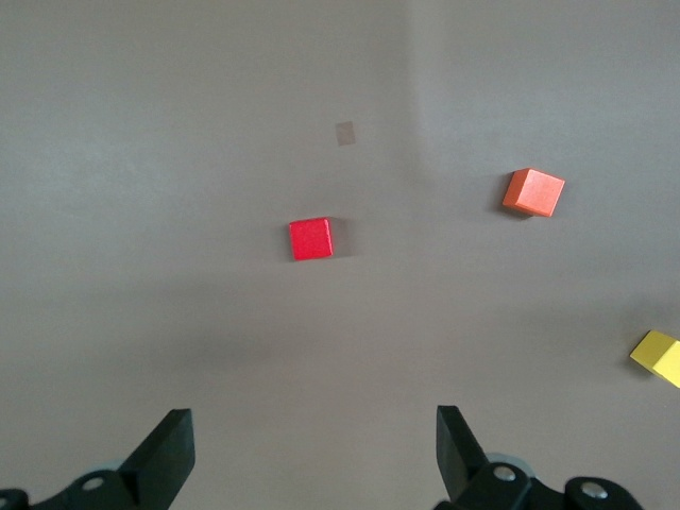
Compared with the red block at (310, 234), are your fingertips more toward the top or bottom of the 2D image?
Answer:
Bottom
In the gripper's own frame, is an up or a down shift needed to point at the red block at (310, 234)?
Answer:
Up
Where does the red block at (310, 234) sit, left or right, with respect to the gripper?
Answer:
Left
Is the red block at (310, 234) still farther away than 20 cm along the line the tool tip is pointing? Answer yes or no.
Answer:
Yes
